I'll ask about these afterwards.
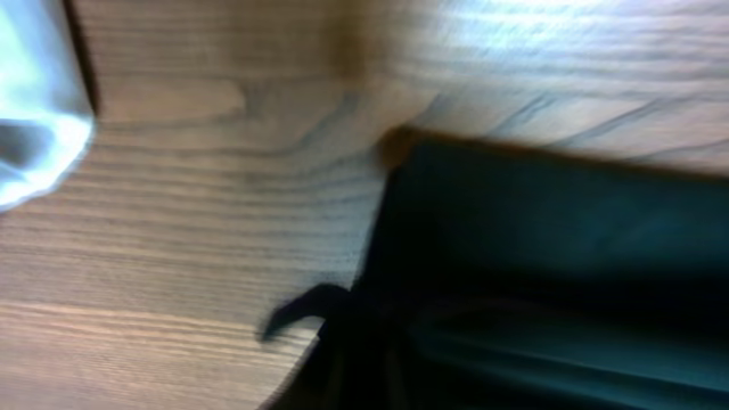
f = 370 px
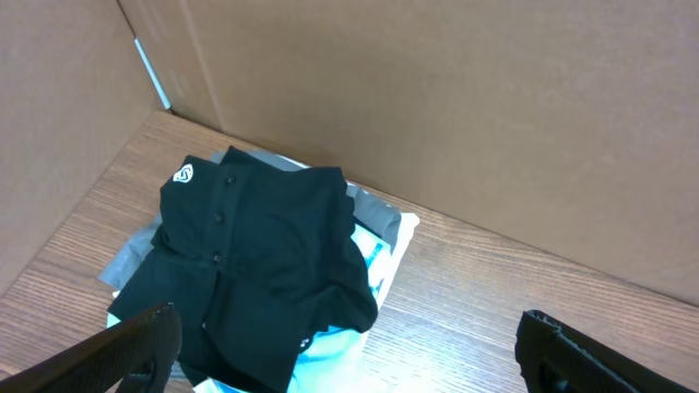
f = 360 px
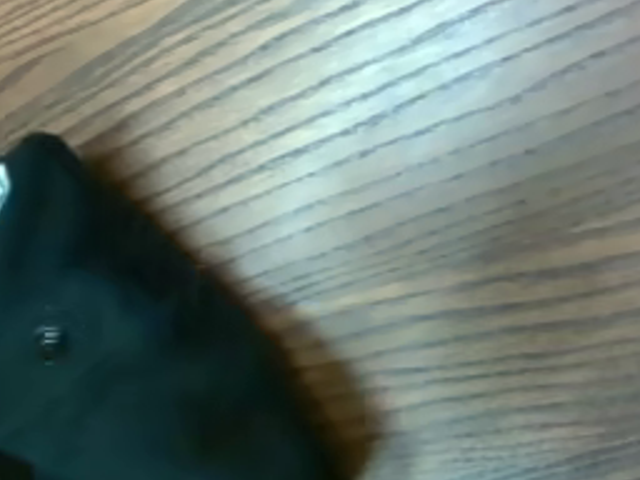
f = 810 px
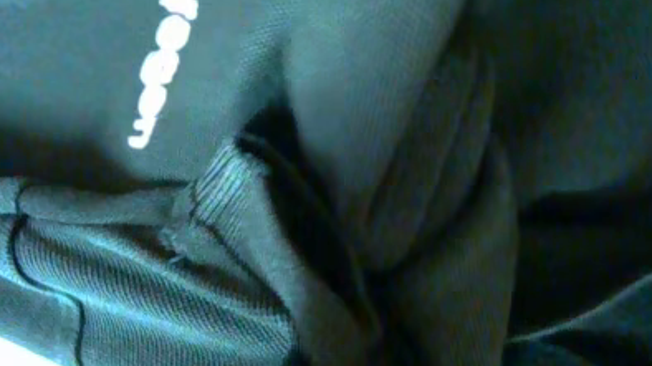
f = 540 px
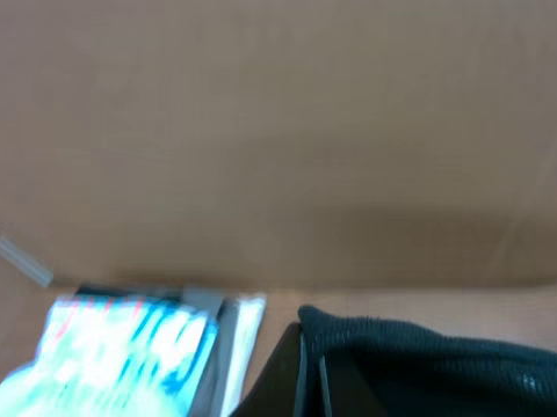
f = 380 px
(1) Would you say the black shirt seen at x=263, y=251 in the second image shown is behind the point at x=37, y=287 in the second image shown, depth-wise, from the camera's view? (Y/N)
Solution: N
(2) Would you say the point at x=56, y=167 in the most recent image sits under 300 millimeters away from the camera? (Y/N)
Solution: N
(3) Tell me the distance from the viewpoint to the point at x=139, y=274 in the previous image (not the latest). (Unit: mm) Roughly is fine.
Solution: About 134 millimeters.
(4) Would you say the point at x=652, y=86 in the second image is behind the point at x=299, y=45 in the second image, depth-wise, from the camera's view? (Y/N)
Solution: N
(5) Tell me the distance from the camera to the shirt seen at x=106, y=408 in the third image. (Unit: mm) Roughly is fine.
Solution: Roughly 260 millimeters.
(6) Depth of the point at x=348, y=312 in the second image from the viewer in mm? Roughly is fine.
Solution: 348 millimeters, roughly.
